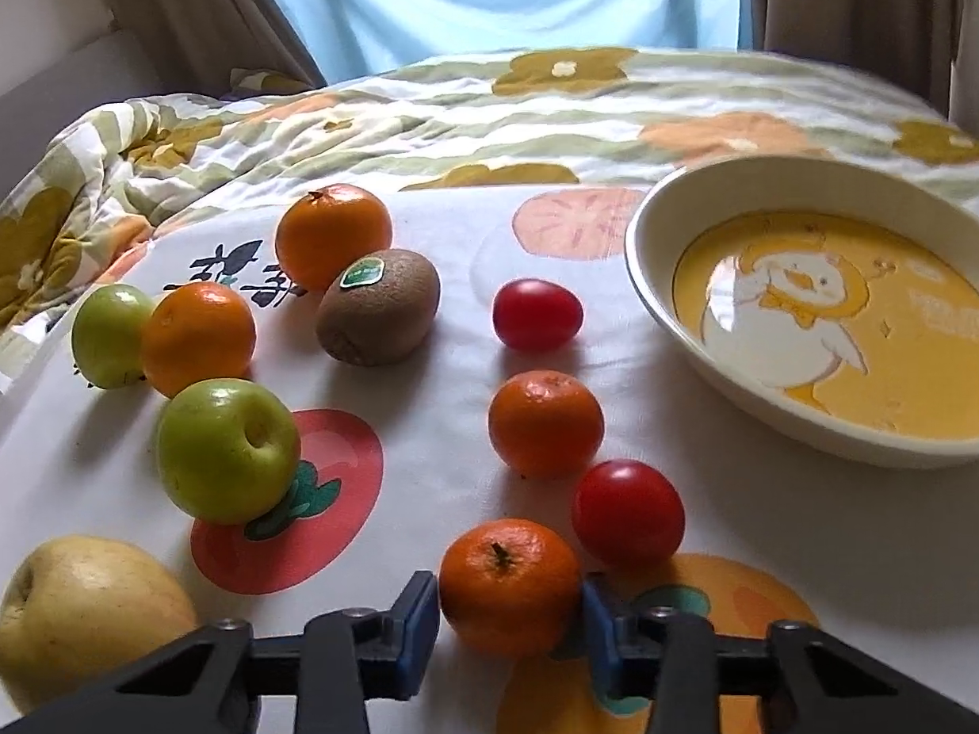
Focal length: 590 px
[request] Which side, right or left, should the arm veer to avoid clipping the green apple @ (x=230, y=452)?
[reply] right
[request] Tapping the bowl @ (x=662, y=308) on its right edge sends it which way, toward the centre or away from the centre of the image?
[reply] toward the centre
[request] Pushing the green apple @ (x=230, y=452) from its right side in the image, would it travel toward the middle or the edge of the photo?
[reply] the edge
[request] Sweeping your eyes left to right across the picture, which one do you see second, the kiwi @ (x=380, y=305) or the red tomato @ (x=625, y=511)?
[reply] the red tomato
